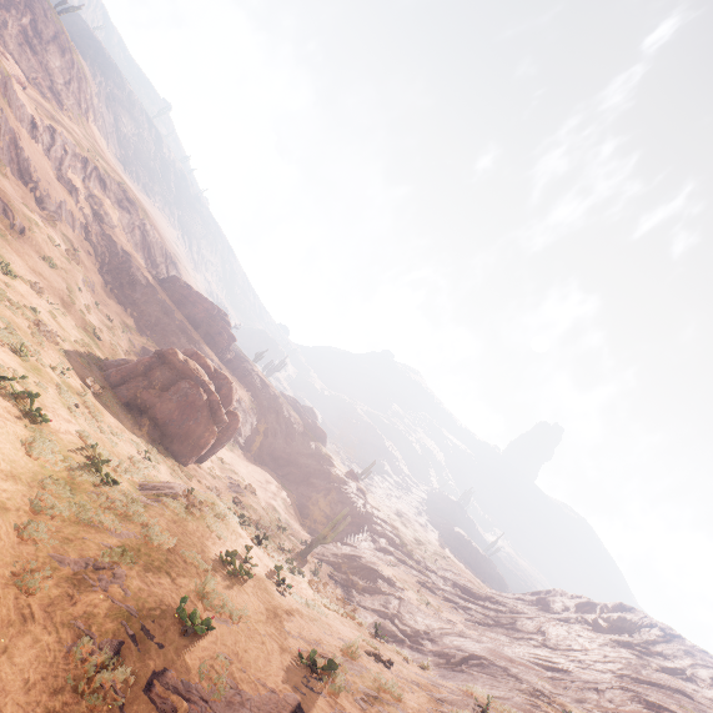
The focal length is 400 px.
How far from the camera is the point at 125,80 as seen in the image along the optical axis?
7341 cm

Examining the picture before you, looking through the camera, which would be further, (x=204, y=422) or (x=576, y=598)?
(x=576, y=598)

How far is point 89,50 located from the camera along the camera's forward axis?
67.0m

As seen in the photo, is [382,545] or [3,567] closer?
[3,567]

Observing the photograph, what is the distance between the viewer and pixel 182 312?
167 feet

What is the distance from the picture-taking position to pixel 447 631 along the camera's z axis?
2987 centimetres

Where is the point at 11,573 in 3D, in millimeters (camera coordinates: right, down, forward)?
(-5017, 3150, 5843)

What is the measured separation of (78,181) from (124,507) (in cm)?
4851

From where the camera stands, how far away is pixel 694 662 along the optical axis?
116ft

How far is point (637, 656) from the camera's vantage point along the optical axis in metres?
33.6

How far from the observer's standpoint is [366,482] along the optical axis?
7040 centimetres

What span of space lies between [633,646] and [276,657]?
43522 millimetres

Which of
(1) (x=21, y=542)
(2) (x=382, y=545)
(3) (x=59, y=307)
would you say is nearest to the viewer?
(1) (x=21, y=542)

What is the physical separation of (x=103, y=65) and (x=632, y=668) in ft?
347

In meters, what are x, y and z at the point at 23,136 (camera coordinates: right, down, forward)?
(-29.16, -19.24, 34.18)

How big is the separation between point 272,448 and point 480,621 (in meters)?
30.0

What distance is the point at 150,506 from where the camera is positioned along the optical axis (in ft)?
34.3

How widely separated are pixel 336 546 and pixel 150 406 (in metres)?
27.5

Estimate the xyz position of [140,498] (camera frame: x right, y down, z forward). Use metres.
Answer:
(-5.78, 3.79, 10.72)

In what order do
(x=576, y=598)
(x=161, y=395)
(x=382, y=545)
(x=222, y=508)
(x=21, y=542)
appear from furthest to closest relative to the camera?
(x=576, y=598), (x=382, y=545), (x=161, y=395), (x=222, y=508), (x=21, y=542)

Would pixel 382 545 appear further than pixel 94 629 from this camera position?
Yes

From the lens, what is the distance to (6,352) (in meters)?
11.6

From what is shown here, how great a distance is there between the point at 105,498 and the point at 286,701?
5867 mm
